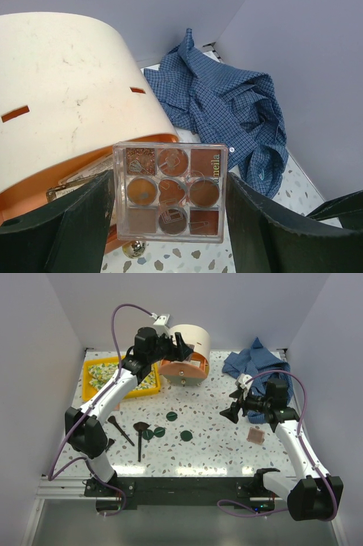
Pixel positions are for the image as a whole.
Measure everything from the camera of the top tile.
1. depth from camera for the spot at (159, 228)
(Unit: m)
0.139 meters
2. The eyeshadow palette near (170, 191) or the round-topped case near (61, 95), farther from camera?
The round-topped case
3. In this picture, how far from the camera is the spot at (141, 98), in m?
0.247 meters
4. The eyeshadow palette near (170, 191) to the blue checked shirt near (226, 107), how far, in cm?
46.2 centimeters
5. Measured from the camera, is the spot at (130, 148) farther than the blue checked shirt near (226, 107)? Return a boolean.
False
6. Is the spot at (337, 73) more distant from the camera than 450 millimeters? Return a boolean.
True
